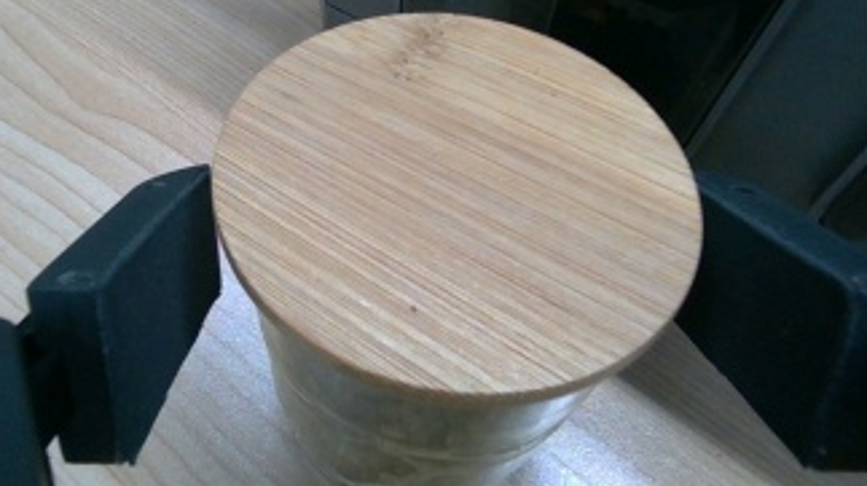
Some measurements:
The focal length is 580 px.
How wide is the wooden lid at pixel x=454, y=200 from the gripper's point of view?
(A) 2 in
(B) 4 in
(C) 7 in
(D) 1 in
A
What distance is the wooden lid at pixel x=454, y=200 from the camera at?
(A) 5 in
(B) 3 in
B
